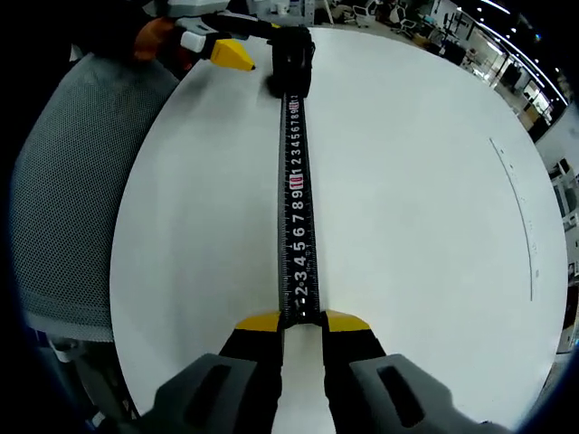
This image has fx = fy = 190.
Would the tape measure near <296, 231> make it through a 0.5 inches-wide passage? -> nope
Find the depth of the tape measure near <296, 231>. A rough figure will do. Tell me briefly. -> Close to 5 inches.
